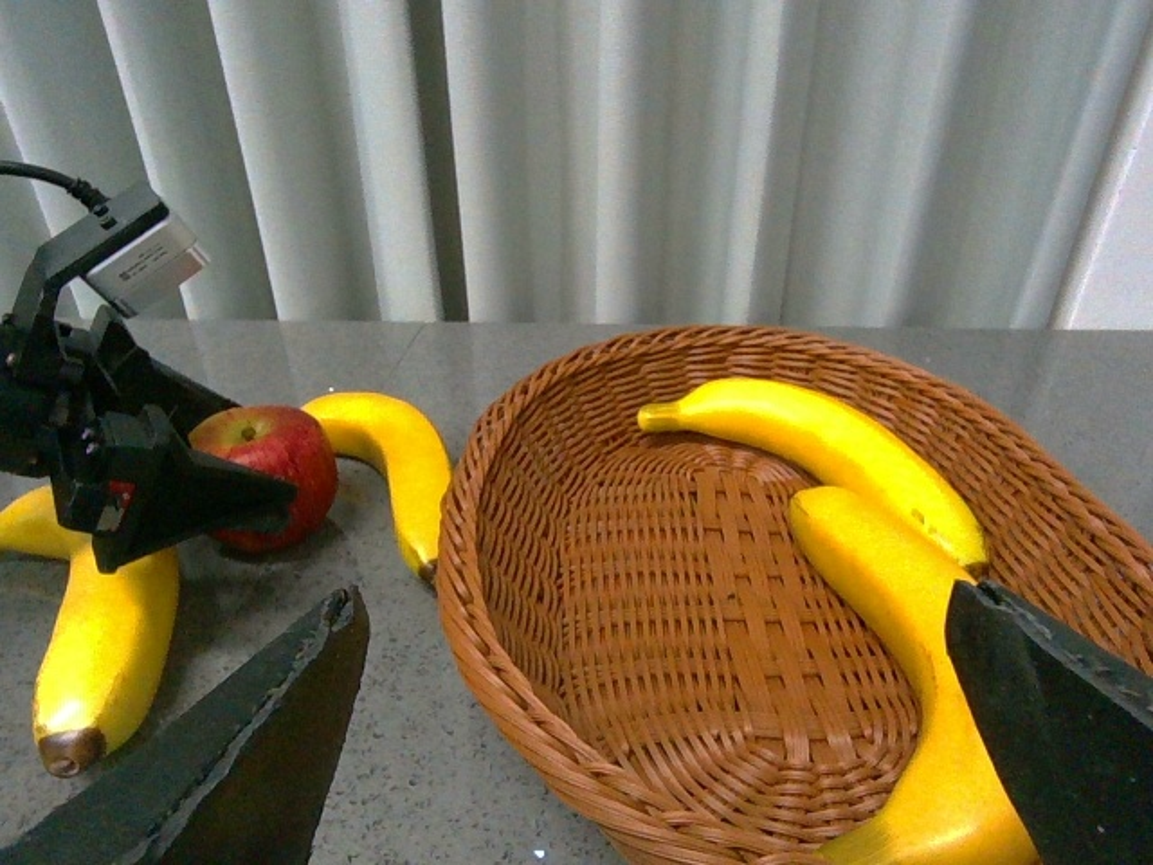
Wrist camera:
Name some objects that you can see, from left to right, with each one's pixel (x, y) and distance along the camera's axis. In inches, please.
yellow banana: [98, 680]; 9.8 in
yellow banana: [390, 435]; 15.4 in
brown wicker basket: [640, 617]; 12.0 in
yellow banana: [829, 438]; 14.6 in
yellow banana: [948, 806]; 7.5 in

